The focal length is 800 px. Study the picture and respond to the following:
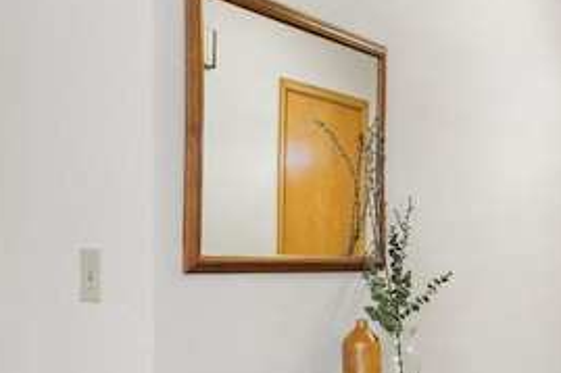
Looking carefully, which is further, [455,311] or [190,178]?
[455,311]

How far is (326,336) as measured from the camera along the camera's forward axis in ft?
7.25

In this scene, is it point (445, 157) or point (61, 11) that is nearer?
point (61, 11)

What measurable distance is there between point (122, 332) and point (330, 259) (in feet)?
2.20

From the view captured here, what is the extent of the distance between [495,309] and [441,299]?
1.47 ft

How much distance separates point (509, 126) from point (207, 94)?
1.75 meters

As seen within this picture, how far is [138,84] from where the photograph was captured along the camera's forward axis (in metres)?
1.80

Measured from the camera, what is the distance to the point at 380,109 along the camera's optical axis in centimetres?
249

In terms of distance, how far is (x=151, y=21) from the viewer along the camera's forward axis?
180 cm

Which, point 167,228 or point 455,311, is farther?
point 455,311

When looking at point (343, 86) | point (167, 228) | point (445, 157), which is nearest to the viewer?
point (167, 228)

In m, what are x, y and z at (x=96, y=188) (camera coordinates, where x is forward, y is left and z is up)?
(1.87, 0.43, -0.01)

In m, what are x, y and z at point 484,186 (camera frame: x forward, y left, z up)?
(3.07, -0.78, 0.00)

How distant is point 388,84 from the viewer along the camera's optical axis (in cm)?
258

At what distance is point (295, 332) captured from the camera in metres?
2.10

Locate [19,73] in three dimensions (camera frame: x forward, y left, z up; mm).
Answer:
(2092, 665, 283)

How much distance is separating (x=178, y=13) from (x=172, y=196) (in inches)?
16.3

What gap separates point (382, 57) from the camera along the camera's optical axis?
2502 mm

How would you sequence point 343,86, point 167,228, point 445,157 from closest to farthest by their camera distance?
1. point 167,228
2. point 343,86
3. point 445,157

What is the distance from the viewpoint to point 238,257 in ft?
6.36

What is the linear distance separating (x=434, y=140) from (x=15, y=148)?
1397 mm

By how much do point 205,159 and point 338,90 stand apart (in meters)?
0.59
